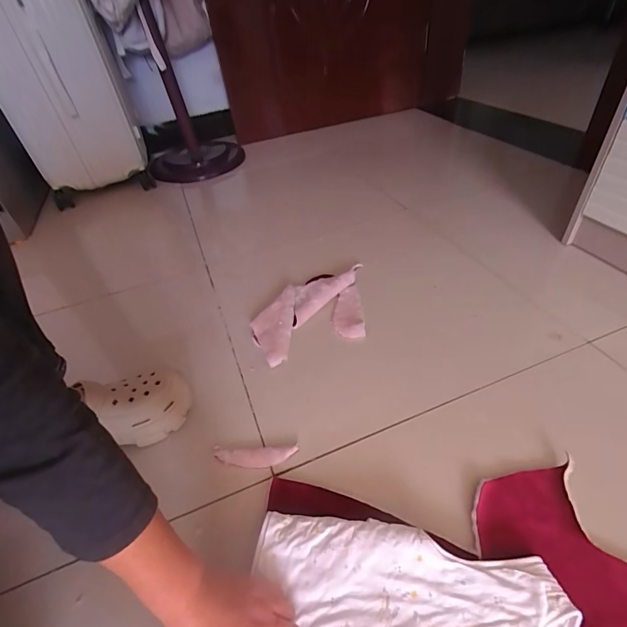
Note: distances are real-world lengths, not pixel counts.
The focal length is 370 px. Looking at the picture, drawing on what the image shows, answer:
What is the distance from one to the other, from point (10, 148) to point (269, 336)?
881 mm

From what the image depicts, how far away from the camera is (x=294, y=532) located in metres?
0.44

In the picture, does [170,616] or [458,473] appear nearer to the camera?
[170,616]

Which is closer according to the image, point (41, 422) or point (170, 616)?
point (41, 422)

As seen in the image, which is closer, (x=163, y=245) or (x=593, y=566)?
(x=593, y=566)

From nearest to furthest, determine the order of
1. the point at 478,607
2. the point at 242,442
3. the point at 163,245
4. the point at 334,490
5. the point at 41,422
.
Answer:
the point at 41,422, the point at 478,607, the point at 334,490, the point at 242,442, the point at 163,245

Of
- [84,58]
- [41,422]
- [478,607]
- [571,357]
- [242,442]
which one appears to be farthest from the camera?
[84,58]

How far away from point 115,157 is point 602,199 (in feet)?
3.91

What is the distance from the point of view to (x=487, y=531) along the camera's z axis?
0.44 m

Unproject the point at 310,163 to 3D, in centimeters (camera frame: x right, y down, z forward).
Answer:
(-1.1, -56.1, 137.1)

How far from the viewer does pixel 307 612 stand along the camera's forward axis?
39.0cm

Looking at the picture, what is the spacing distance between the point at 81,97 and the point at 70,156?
0.556ft

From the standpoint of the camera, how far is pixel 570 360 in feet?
2.04

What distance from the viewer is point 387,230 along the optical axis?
3.817 feet

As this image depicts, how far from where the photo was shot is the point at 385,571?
0.41 m

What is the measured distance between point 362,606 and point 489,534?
0.561 ft

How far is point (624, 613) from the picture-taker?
1.219ft

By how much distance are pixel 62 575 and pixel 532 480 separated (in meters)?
0.61

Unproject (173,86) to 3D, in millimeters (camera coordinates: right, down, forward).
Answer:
(-404, -654, 1055)

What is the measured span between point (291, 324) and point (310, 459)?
0.26 metres

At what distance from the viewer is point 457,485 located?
1.601 ft

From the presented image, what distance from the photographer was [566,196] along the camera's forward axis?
3.786 ft

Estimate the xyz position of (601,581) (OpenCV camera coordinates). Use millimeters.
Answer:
(308, 286, 392)
